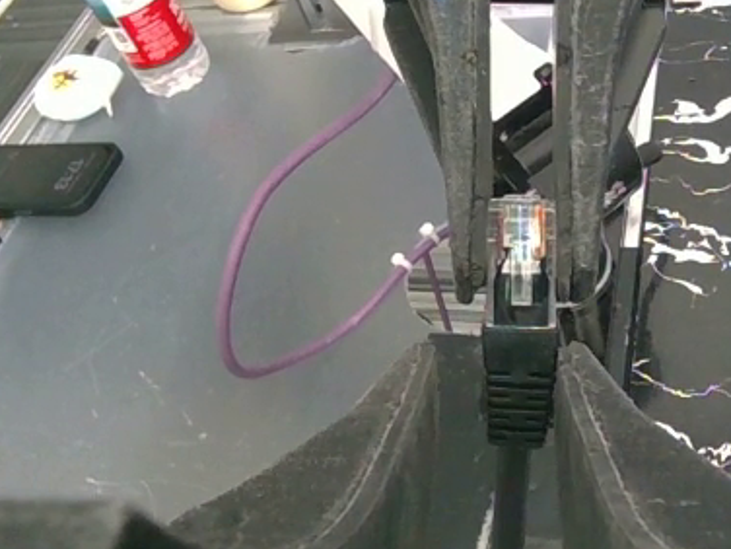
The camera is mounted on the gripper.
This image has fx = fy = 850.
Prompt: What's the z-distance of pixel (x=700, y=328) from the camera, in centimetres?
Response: Pixel (x=700, y=328) sits about 46.8 cm away.

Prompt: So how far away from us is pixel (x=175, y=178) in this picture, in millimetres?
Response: I'd say 704 mm.

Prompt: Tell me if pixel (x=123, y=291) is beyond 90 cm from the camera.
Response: no

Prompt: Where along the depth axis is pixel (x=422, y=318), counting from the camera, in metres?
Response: Approximately 0.537 m.

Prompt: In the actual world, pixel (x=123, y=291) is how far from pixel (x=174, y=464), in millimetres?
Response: About 159 mm.

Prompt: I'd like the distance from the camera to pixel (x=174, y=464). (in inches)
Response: Estimated at 21.2 in.

